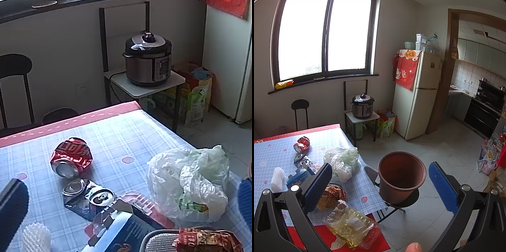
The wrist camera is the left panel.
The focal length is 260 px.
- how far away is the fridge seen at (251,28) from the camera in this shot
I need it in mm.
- About 1492 millimeters
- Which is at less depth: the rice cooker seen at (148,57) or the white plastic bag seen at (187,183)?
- The white plastic bag
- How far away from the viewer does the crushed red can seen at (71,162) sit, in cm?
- About 56.6 centimeters
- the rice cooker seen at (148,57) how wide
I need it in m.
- About 0.266 meters
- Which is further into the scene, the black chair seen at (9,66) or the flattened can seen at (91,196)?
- The black chair
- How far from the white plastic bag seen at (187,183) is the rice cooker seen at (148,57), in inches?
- About 40.7 inches
